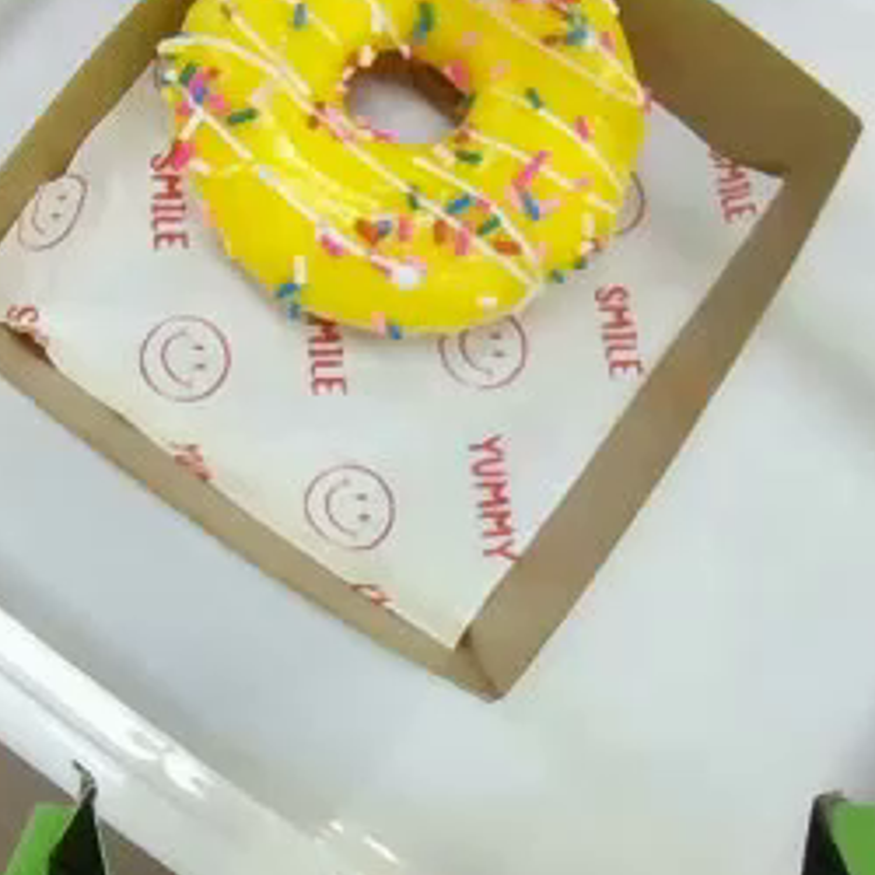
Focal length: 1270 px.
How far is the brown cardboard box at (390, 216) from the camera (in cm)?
24.7
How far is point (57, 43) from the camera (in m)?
0.250
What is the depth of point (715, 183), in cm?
26.3
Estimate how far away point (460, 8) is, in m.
0.235
